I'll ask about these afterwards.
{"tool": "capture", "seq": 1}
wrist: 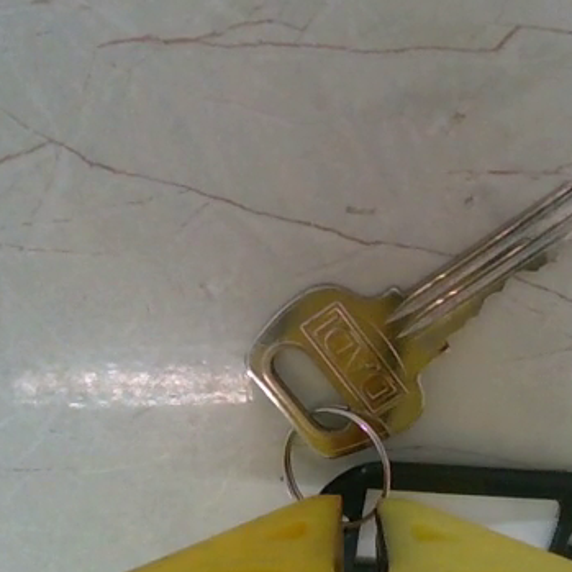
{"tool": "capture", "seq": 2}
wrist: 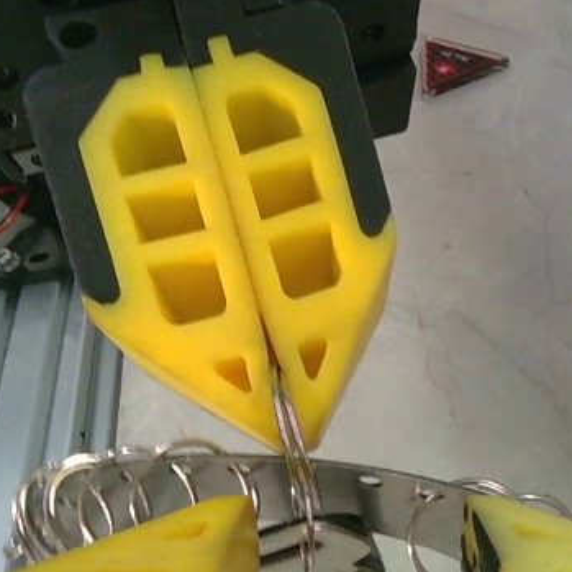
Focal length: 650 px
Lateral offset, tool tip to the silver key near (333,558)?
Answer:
0.4 cm left
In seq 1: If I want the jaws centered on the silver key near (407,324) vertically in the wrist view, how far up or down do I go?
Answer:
2.8 cm up
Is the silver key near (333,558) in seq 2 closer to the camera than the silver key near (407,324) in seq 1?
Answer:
no
